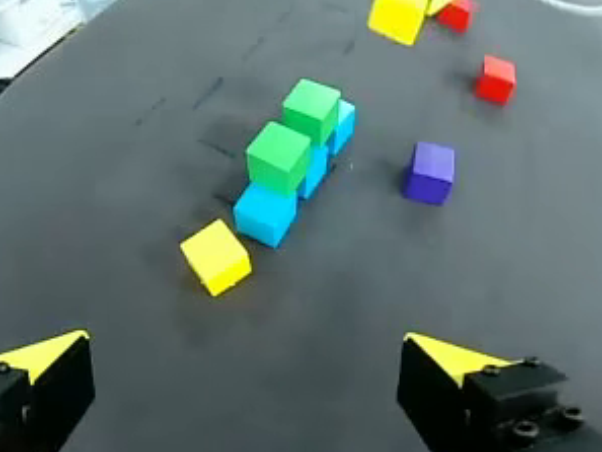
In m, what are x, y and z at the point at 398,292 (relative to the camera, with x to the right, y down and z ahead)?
(0.063, 0.044, 0.270)

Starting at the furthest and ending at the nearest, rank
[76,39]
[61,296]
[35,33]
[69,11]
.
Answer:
1. [69,11]
2. [35,33]
3. [76,39]
4. [61,296]

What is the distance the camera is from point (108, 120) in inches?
13.33

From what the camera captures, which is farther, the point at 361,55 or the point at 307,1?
the point at 307,1

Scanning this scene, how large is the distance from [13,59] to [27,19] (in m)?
0.170

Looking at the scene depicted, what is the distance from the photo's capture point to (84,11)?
1190 millimetres

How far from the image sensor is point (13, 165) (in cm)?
31.2

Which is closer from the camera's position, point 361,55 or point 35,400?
point 35,400

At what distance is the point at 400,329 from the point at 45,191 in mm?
286

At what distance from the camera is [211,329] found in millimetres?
255

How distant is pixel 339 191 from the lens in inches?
12.11

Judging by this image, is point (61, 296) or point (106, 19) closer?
point (61, 296)

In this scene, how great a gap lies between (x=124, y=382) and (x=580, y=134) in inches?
17.15

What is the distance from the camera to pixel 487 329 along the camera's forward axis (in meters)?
0.257

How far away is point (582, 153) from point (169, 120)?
0.380 meters

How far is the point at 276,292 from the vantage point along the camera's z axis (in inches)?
10.56

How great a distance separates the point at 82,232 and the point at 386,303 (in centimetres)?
21.8

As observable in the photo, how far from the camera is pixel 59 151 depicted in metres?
0.321

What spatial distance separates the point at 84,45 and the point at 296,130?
0.968 feet

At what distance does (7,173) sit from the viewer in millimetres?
308

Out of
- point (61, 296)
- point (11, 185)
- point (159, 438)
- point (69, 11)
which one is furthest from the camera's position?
point (69, 11)

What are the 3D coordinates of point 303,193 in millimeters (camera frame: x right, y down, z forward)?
(1, -22, 296)

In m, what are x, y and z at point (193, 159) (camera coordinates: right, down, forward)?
(-0.083, -0.051, 0.320)
